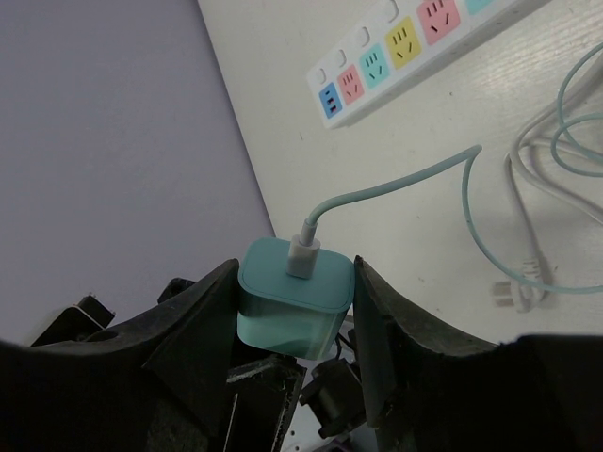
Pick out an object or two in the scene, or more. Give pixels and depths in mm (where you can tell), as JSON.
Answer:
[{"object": "white cable", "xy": [523, 283]}, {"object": "power strip", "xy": [405, 52], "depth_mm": 332}, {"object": "teal cable", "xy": [425, 172]}, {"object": "plug", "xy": [293, 315], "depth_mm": 137}]

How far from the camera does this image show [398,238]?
1.552 feet

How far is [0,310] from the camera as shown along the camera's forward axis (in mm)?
576

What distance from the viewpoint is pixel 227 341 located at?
11.9 centimetres

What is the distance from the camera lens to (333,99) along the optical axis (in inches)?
17.24

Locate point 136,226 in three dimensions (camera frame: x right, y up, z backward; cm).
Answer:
(-31.8, -0.4, -67.9)

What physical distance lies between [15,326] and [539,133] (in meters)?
0.753

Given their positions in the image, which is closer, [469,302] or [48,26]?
[469,302]

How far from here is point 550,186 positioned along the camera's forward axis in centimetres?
29.3

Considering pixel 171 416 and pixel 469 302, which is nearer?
pixel 171 416

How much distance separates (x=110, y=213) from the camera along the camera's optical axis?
2.161 feet

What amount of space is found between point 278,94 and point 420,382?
0.600 metres

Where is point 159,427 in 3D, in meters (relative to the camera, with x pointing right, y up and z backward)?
(-0.029, -0.040, -0.071)

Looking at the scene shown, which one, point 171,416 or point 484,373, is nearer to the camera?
point 484,373

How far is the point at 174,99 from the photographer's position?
724mm

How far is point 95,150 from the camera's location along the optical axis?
652 millimetres

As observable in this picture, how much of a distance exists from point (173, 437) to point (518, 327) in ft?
1.234

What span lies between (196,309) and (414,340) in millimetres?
54
